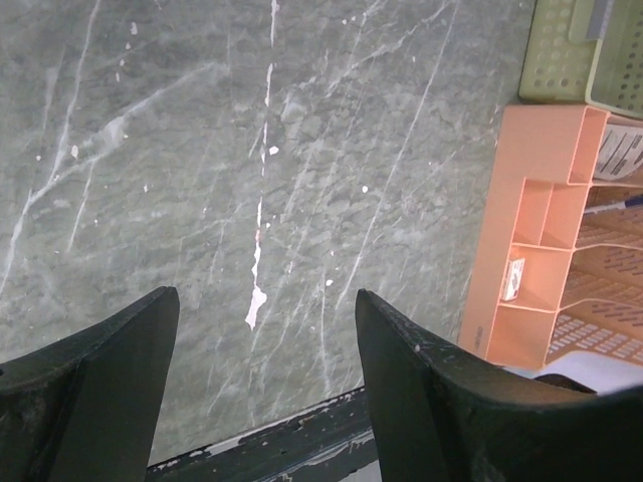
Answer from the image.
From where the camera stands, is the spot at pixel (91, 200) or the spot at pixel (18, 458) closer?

the spot at pixel (18, 458)

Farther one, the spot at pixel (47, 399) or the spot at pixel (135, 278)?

the spot at pixel (135, 278)

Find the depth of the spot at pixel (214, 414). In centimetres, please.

about 36.6 cm

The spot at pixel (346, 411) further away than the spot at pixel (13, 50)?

yes

